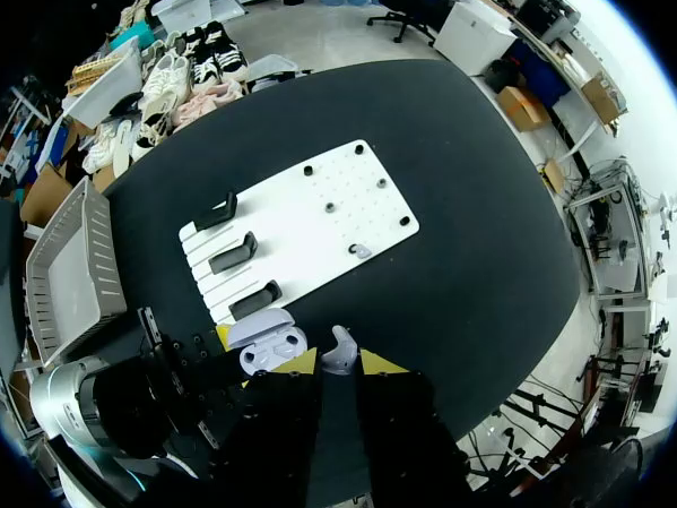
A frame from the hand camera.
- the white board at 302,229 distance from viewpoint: 11.7 in.
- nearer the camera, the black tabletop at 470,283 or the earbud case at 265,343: The earbud case.
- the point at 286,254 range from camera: 11.4 in.
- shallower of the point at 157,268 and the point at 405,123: The point at 157,268.
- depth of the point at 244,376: 5.8 in.
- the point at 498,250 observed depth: 13.1 in.
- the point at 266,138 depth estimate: 12.6 in.
